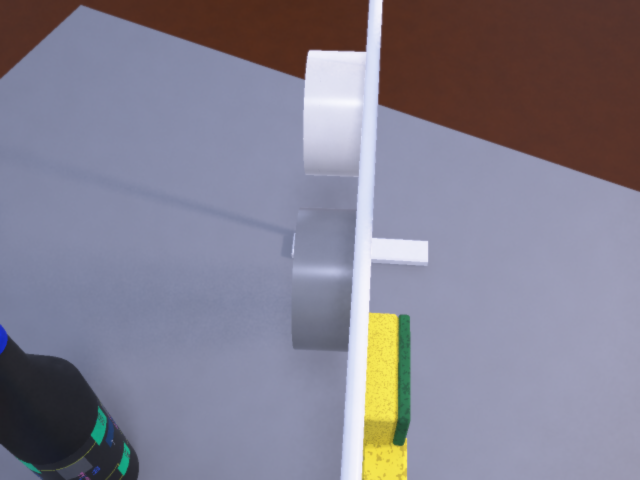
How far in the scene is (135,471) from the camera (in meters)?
0.68

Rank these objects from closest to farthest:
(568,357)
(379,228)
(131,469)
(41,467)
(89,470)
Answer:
(41,467) < (89,470) < (131,469) < (568,357) < (379,228)

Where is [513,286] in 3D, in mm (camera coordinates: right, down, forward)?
(223, 54, 809)

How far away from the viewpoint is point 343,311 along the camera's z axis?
1.617ft

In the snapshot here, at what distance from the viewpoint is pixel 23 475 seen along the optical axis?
0.69 m

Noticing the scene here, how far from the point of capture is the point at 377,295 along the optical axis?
2.639ft

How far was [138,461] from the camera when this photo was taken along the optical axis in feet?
2.29

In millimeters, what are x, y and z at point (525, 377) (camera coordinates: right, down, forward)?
(218, 146, 745)

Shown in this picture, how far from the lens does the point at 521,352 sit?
76.1 centimetres

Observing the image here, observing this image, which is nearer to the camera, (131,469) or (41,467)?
(41,467)

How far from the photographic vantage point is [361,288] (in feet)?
1.19

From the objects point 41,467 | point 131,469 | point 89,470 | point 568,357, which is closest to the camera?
point 41,467

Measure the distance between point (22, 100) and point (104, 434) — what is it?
1.950 ft

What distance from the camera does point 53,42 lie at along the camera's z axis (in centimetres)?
106.4

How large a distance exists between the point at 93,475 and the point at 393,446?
34.3 cm

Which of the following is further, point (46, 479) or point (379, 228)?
point (379, 228)

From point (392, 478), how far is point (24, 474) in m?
0.48

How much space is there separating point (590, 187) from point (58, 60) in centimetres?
77.4

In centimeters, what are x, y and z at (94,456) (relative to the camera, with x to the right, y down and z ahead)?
(-18.7, 18.0, 58.1)

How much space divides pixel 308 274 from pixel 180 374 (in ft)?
1.05

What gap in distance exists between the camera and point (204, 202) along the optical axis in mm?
885

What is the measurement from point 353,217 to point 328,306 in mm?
70

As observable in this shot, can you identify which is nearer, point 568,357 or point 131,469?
point 131,469
